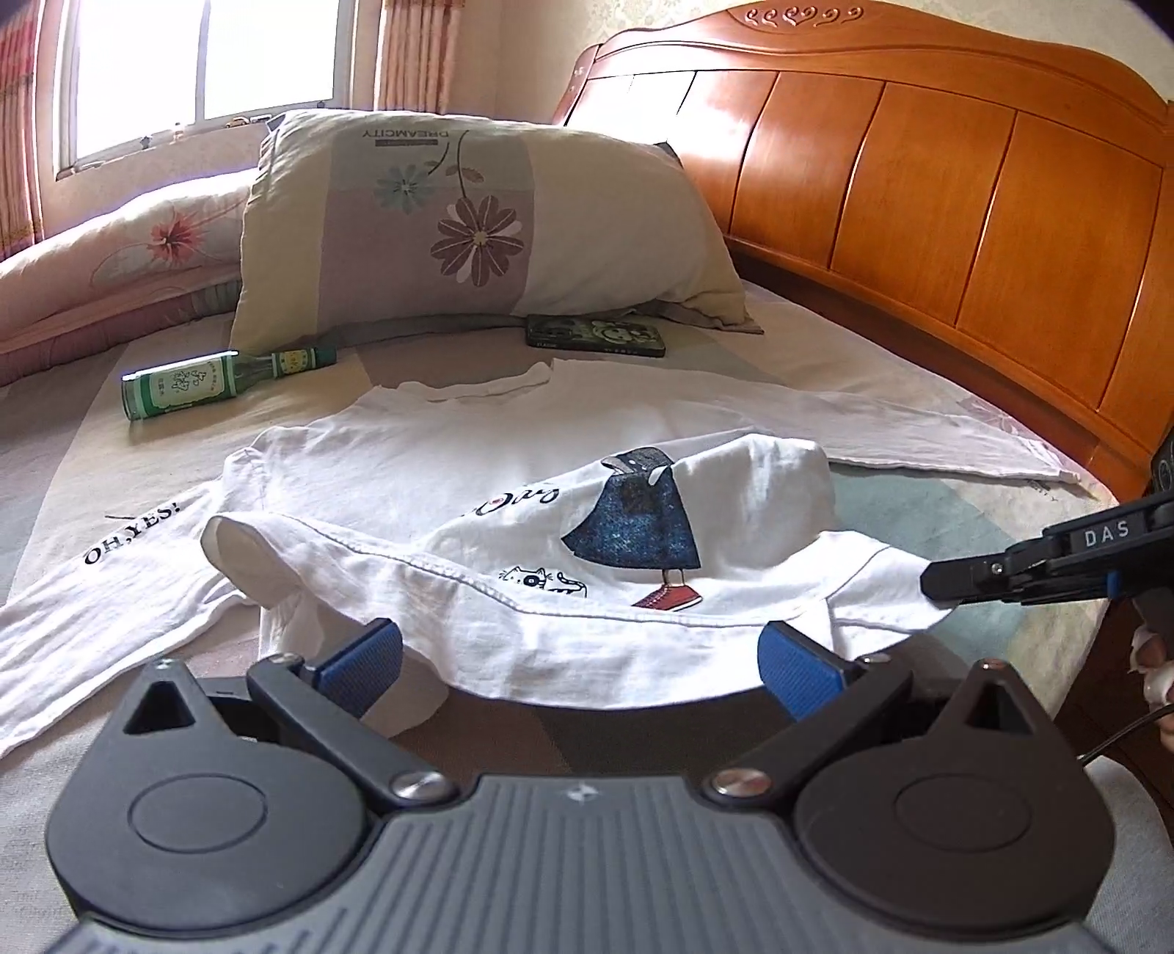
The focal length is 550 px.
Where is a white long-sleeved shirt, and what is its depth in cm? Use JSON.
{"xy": [470, 448], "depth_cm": 41.6}
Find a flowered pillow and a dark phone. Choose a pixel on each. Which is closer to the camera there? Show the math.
Flowered pillow: pixel (470, 221), depth ≈ 55.5 cm
Dark phone: pixel (595, 336), depth ≈ 61.9 cm
Comparison: 55.5 < 61.9
Answer: flowered pillow
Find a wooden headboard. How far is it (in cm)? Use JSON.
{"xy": [918, 184], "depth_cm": 64.0}
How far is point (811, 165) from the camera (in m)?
0.80
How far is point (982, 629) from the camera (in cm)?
29.7
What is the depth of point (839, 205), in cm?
77.4
